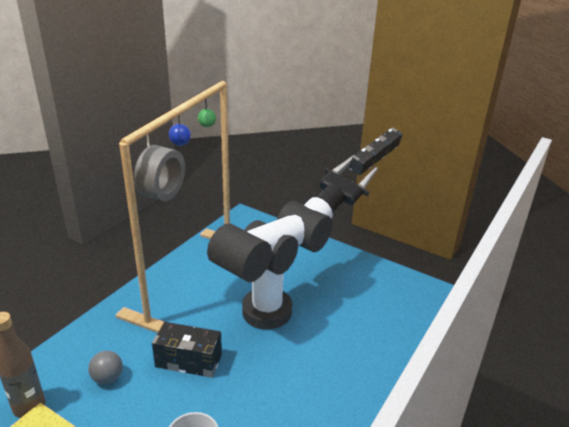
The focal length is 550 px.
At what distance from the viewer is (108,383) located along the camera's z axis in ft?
3.710

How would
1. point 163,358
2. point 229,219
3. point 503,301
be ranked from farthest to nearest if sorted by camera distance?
point 503,301
point 229,219
point 163,358

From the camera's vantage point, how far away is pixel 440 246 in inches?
102.08

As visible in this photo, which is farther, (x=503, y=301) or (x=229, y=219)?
(x=503, y=301)

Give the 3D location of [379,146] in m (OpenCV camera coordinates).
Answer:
(0.258, -0.182, 1.491)

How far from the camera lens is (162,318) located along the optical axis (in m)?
1.314

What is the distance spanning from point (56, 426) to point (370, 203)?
6.306ft

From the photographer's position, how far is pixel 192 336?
116.9 cm

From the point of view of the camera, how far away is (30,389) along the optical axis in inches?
41.35

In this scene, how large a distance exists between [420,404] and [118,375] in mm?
688

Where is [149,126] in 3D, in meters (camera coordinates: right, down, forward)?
(-0.265, -0.170, 1.100)

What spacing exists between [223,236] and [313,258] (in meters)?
0.454

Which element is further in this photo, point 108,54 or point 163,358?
point 108,54

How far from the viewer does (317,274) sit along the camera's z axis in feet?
4.820

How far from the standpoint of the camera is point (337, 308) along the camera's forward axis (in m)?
1.360

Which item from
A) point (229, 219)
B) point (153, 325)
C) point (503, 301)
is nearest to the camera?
point (153, 325)

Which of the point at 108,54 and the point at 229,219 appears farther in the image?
the point at 108,54

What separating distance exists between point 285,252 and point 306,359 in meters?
0.242

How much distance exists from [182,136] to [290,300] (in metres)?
0.459

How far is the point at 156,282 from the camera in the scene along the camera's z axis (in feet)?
4.673

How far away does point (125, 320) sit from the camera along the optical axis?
130.1 centimetres

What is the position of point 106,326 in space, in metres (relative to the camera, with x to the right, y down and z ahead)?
(-0.409, 0.260, 1.289)

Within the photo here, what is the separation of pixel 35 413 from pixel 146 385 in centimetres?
20.5
